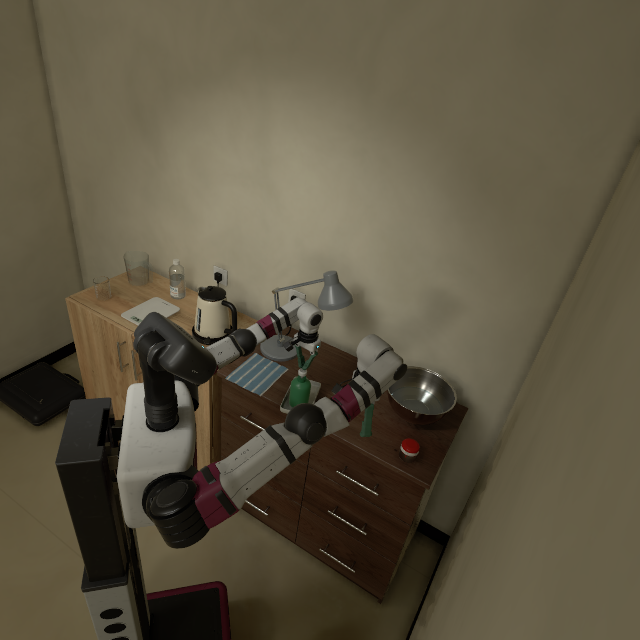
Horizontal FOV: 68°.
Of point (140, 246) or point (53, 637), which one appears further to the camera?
point (140, 246)

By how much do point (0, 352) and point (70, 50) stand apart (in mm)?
1652

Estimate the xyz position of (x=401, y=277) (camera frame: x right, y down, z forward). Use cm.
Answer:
(30.9, -16.1, 178.6)

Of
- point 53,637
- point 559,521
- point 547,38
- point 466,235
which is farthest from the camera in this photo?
point 53,637

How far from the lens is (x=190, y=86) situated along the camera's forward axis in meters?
1.911

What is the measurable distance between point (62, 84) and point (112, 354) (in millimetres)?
1340

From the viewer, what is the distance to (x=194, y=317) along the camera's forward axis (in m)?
2.236

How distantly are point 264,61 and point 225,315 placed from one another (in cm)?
100.2

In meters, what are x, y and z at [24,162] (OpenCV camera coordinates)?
(-1.503, -0.801, 2.399)

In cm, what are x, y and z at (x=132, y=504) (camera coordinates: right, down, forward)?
(-37.5, 36.9, 94.2)

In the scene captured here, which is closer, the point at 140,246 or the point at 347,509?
the point at 347,509

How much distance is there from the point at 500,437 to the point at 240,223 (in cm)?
136.5

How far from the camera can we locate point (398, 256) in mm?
1754

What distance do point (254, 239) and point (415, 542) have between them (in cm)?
163.2

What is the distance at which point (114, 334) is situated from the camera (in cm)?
214.9

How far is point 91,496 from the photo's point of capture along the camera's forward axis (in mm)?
974

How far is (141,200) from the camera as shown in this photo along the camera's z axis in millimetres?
2362

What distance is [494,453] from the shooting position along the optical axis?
1592mm

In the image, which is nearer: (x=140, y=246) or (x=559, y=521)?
(x=559, y=521)

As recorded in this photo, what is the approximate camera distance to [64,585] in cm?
193.8

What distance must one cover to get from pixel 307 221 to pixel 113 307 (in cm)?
103.5

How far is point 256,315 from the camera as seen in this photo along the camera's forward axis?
2288mm

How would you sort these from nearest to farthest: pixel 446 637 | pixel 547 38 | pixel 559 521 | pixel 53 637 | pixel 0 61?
pixel 559 521 < pixel 446 637 < pixel 547 38 < pixel 53 637 < pixel 0 61
